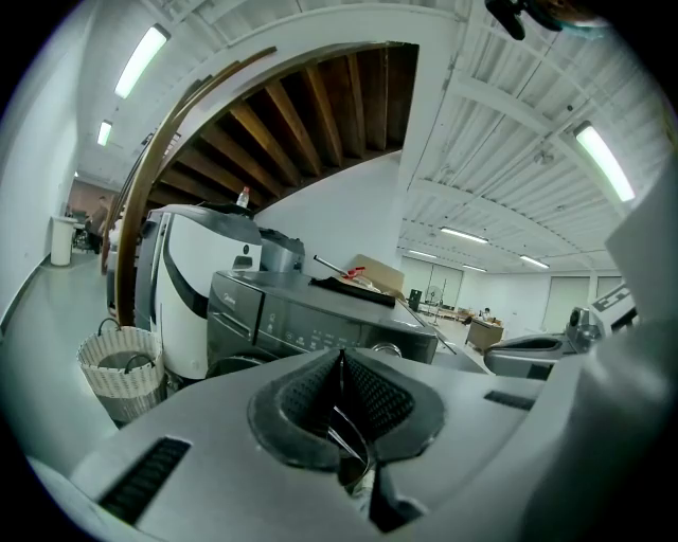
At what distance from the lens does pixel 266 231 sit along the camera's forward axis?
4.145 feet

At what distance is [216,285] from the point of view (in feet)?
1.228

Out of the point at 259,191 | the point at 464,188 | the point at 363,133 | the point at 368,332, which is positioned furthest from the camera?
the point at 464,188

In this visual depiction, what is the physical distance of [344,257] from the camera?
177.8cm

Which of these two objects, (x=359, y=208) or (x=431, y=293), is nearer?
(x=359, y=208)

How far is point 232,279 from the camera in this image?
1.185 feet

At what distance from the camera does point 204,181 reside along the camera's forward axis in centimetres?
112.4

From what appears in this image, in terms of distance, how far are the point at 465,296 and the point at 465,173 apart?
15.625ft

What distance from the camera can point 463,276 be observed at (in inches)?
188.26

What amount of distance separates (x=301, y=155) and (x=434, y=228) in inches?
149.22

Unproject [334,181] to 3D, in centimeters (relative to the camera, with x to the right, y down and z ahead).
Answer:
(-6.6, -104.0, 171.7)

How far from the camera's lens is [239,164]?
110.3cm

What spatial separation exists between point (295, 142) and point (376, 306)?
151.5 cm

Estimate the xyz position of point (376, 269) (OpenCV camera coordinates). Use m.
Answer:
(0.388, -0.014, 1.663)

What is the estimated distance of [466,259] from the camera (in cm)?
489.5

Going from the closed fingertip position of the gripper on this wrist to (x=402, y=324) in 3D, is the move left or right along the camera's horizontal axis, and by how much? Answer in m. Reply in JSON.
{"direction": "right", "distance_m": 0.126}

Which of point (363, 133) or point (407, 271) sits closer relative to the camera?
point (363, 133)

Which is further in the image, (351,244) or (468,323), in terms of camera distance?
(468,323)

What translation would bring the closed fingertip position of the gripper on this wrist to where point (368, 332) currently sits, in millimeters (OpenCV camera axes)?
(46, 67, 183)

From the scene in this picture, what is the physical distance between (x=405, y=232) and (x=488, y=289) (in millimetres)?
3969

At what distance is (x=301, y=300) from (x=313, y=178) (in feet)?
6.024

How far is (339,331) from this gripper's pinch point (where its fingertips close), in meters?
0.202

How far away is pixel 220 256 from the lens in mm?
624

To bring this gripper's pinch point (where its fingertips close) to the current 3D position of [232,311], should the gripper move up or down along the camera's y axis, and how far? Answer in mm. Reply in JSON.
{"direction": "down", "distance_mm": 50}

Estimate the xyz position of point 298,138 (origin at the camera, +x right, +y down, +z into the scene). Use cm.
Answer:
(-35.4, -112.9, 110.5)

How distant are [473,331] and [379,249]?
4.096m

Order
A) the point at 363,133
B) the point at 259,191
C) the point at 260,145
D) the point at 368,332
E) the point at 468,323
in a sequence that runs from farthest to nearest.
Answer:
the point at 468,323 > the point at 259,191 > the point at 363,133 > the point at 260,145 > the point at 368,332
